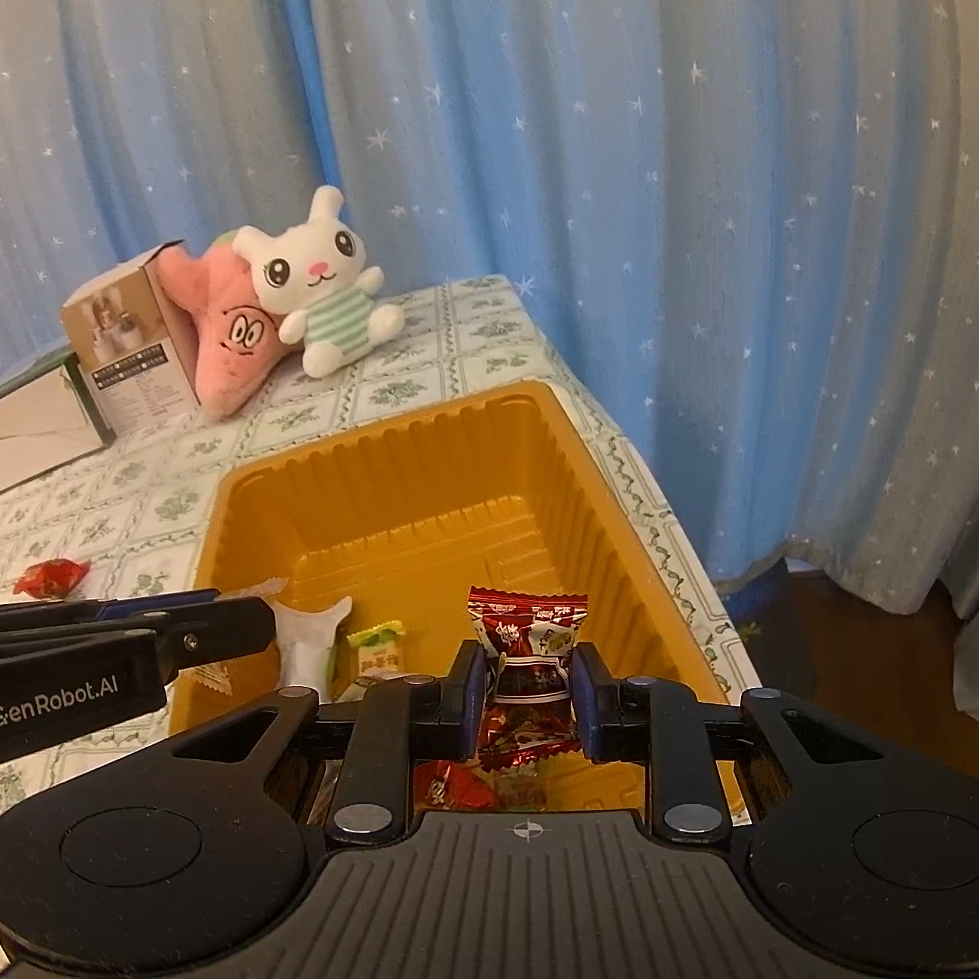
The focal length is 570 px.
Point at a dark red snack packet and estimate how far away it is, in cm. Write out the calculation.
Location: (526, 633)
Endpoints: (518, 765), (528, 595)
Span in the image = √((528 − 518)² + (765 − 595)²) = 170 px
Physical span ≈ 4.3 cm
Distance from the camera = focal length × physical span / span in the image = 570 × 4.3 / 170 = 14.4 cm
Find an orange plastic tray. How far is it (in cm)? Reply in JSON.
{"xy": [425, 504], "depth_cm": 35.9}
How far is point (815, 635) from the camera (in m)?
1.095
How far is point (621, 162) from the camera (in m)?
0.633
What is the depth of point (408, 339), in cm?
58.2
